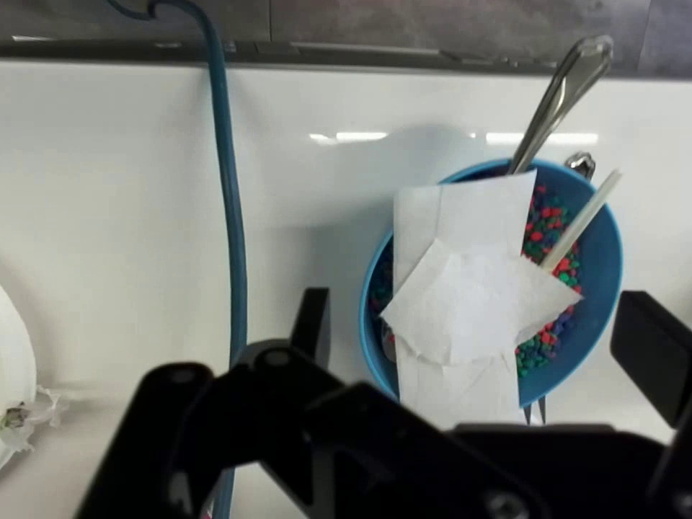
Prompt: Guess how far the pale stick @ 581,219 is from the lens.
A) 1.86 metres
B) 0.30 metres
C) 0.55 metres
D) 1.02 metres
Response: B) 0.30 metres

Prompt: depth of the metal handle @ 559,101
A) 0.26 metres
B) 0.16 metres
C) 0.71 metres
D) 0.43 metres
Response: A) 0.26 metres

Prompt: What distance separates the point at 587,279 from the camera?
A) 1.62 metres
B) 0.74 metres
C) 0.34 metres
D) 0.16 metres
Response: C) 0.34 metres

Prompt: What's the distance to the point at 49,174 from the camera position?
A) 0.46 metres
B) 1.18 metres
C) 0.29 metres
D) 0.74 metres
Response: C) 0.29 metres

Prompt: Tell me how far into the scene the point at 451,156 sits, measured from the camera.
A) 0.34 metres
B) 0.23 metres
C) 0.51 metres
Response: A) 0.34 metres

Prompt: i need the depth for the point at 313,326
A) 0.13 metres
B) 0.07 metres
Response: A) 0.13 metres

Prompt: The point at 593,96 — depth?
A) 0.18 metres
B) 0.35 metres
Response: B) 0.35 metres

Prompt: please estimate depth for the point at 282,192
A) 0.05 metres
B) 0.17 metres
C) 0.09 metres
D) 0.32 metres
Response: D) 0.32 metres

